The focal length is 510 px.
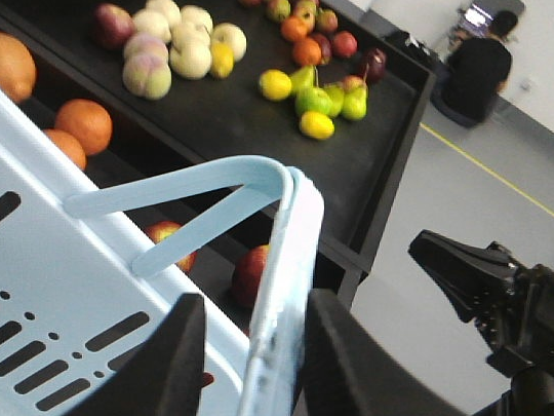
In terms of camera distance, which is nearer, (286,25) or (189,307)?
(189,307)

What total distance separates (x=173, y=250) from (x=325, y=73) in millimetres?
1284

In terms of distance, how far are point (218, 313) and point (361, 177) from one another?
87.4 cm

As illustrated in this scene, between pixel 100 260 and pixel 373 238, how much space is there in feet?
2.05

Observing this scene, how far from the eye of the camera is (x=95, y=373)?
11.25 inches

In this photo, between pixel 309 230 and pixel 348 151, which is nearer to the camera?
pixel 309 230

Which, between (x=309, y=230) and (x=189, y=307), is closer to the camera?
(x=189, y=307)

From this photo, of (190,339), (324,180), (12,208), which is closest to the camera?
(190,339)

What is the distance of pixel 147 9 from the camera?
1.09 m

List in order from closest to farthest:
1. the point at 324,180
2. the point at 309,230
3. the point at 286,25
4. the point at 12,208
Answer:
the point at 309,230 → the point at 12,208 → the point at 324,180 → the point at 286,25

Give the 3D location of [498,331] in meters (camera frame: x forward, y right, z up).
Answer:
(0.400, 0.169, -0.094)

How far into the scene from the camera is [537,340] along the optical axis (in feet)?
1.37

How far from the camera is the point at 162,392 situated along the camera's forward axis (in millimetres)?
75

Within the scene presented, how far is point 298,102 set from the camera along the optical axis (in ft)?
3.79

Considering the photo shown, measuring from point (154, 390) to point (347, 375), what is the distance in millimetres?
30

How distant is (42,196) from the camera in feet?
0.75

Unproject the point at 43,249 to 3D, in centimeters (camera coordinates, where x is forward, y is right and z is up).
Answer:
(24.4, -11.4, -2.0)

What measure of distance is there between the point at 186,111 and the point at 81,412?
934 mm

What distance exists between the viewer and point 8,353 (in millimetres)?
282

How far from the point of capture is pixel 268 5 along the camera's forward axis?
1598mm

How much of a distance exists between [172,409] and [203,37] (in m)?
1.08

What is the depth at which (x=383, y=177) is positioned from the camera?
1.07 metres

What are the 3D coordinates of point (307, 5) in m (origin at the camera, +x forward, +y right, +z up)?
(1.560, 0.093, 0.624)
